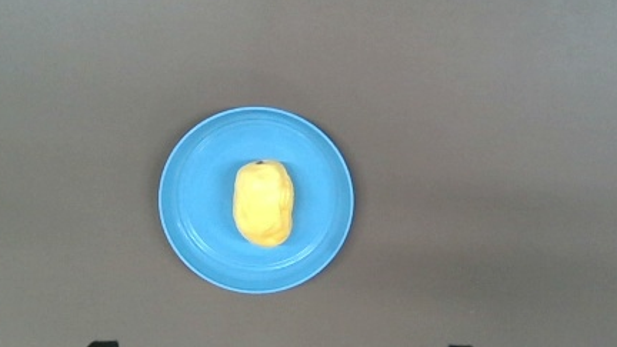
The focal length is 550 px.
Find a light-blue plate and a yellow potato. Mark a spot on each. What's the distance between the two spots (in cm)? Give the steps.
Light-blue plate: pixel (230, 139), depth ~ 57.1 cm
Yellow potato: pixel (262, 199), depth ~ 53.7 cm
Offset across the image ~ 6.9 cm
Depth offset = 57.1 - 53.7 = 3.4 cm
Straight-line distance = sqrt(offset across the image**2 + depth offset**2) = sqrt(6.9**2 + 3.4**2) = 7.7 cm
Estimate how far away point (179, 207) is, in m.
0.577
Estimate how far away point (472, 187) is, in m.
0.598
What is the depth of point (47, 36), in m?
0.549
